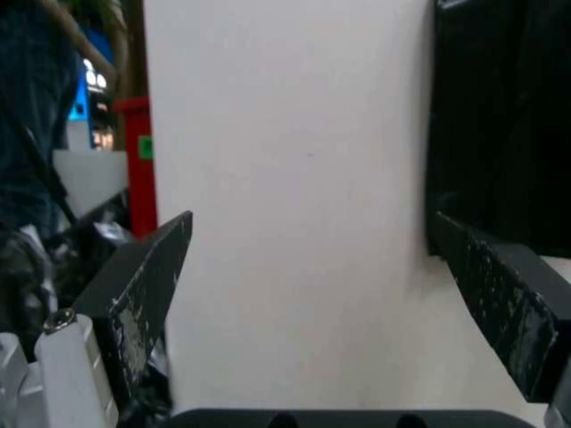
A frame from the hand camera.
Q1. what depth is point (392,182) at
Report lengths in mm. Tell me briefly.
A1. Point (392,182) lies at roughly 429 mm from the camera.

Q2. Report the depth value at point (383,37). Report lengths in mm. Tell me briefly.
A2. Looking through the camera, point (383,37) is about 402 mm away.

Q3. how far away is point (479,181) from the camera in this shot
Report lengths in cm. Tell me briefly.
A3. From the viewpoint of this photo, point (479,181) is 38.5 cm away.

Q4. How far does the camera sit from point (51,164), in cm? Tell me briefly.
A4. The estimated depth of point (51,164) from the camera is 76.2 cm.

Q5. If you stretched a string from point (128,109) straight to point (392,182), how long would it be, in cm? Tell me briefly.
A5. The distance separating point (128,109) and point (392,182) is roughly 57.6 cm.

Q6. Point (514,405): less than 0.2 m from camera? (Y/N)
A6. N

